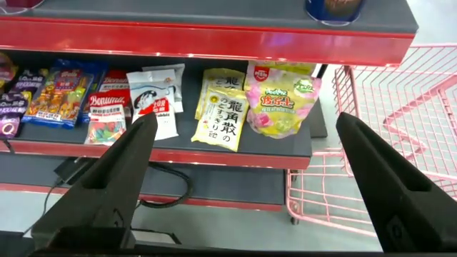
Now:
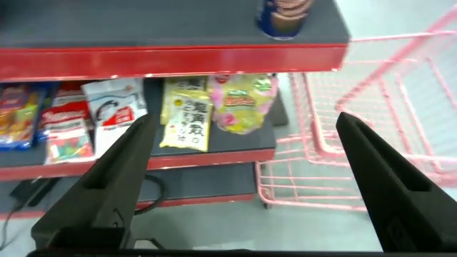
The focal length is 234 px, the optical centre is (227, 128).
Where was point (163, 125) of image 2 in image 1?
[197, 120]
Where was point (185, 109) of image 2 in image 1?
[220, 106]
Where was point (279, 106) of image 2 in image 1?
[319, 116]
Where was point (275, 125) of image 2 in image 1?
[313, 137]
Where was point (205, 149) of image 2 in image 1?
[235, 149]
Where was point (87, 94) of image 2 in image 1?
[129, 82]
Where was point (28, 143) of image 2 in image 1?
[72, 123]
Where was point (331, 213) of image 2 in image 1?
[367, 241]
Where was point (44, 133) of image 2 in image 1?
[88, 115]
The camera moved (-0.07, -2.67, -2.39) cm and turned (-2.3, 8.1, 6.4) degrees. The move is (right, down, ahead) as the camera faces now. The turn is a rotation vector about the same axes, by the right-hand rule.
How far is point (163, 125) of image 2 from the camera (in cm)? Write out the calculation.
Same point in image 1: (197, 120)
Lens distortion: small
Without the rotation = (197, 120) rotated by (2.3, -8.1, -6.4) degrees = (161, 116)
Parallax in y = 116 - 125 = -9 px, too small to triangulate
Depth by eye ≈ 69.2 cm
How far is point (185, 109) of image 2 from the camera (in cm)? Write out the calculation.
Same point in image 1: (220, 106)
Lens distortion: small
Without the rotation = (220, 106) rotated by (2.3, -8.1, -6.4) degrees = (183, 99)
Parallax in y = 99 - 109 = -10 px
Pixels from centre = 99 - 128 = -29 px
Depth = (focal length * move down - pixels from centre * move ahead) / parallax = (234 * (-2.67) - (-29) * (-2.39)) / (-10) = (-624.78 - 69.31) / (-10) = -694.09 / (-10) = 69.4 cm
